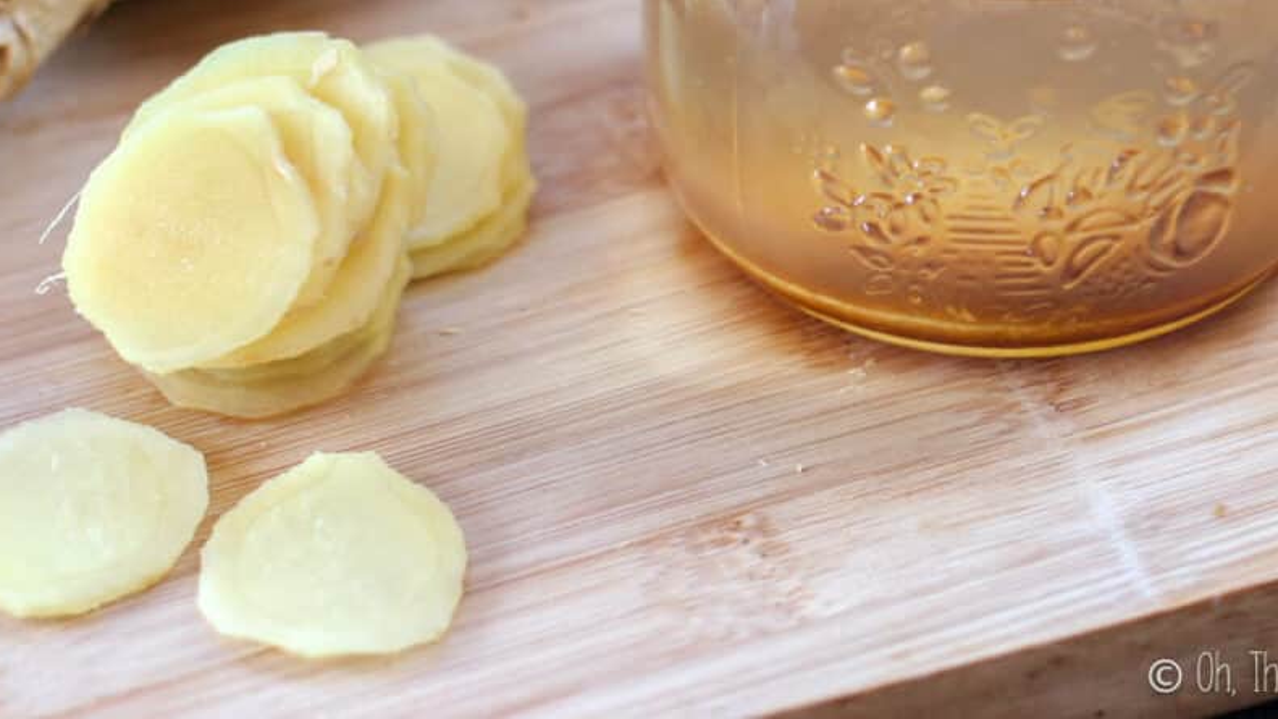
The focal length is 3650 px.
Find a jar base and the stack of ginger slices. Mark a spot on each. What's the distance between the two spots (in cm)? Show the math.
Jar base: at (971, 346), depth ~ 37.5 cm
Stack of ginger slices: at (294, 212), depth ~ 36.0 cm
Offset in the image plane ~ 6.9 cm
Depth offset = 37.5 - 36.0 = 1.5 cm
Total distance = sqrt(offset in the image plane**2 + depth offset**2) = sqrt(6.9**2 + 1.5**2) = 7.1 cm
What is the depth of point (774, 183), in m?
0.37
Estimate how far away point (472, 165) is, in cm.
39.2
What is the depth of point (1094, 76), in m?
0.35
